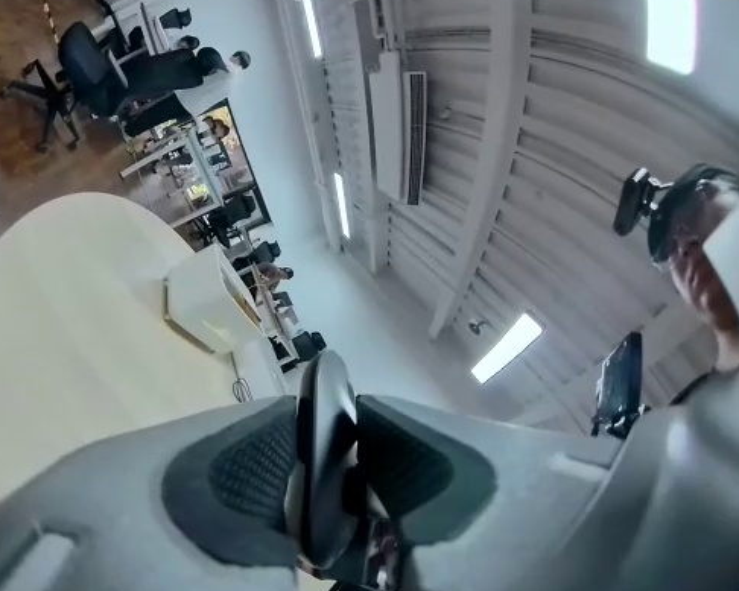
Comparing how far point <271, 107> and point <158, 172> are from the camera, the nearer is point <158, 172>.
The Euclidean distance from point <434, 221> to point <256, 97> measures three hundred forty-two centimetres.
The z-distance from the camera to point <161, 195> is two hundred seven centimetres.
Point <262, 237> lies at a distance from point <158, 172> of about two hundred fifty-one centimetres.
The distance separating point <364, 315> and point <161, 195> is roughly three hundred fifty-three centimetres.
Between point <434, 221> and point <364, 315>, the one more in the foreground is point <434, 221>.
